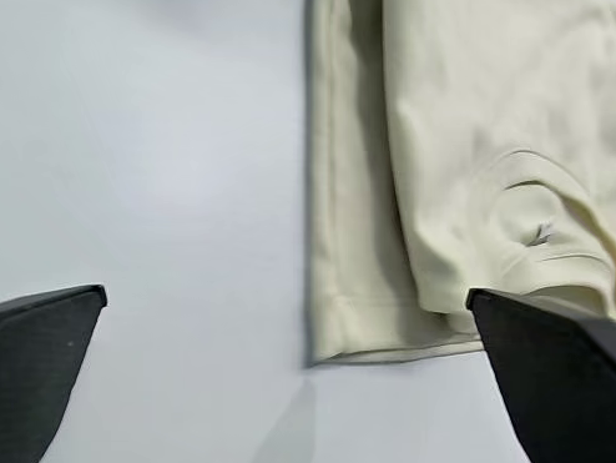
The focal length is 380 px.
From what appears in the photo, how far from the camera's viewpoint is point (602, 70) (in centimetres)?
26.8

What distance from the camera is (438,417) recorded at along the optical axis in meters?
0.161

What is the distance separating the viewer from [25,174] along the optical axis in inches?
4.68

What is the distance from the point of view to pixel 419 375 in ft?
0.533

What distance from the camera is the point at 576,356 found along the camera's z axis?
6.3 centimetres

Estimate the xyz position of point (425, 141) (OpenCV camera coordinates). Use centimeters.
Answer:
(5.0, -3.8, 16.8)

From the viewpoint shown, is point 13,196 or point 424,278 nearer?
point 13,196

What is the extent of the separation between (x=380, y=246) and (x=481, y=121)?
3.28 inches

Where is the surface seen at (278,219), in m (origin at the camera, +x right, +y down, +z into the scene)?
(-0.012, -0.005, 0.153)

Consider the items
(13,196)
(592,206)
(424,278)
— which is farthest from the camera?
(592,206)

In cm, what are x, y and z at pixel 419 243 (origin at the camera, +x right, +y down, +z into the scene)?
(4.6, 0.5, 15.8)

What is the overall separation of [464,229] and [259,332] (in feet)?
0.333

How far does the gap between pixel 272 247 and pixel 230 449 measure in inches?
2.94

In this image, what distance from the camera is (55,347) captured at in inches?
2.98

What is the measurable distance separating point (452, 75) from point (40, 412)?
0.199m

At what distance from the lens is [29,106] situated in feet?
0.409

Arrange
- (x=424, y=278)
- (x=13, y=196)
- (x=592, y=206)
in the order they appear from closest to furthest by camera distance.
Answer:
(x=13, y=196) < (x=424, y=278) < (x=592, y=206)

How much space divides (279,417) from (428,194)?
0.353 feet

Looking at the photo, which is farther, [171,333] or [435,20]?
[435,20]

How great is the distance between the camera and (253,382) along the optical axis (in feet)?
0.436

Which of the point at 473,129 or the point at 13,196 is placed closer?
the point at 13,196

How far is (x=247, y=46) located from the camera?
6.49 inches

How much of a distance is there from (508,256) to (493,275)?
0.015 meters
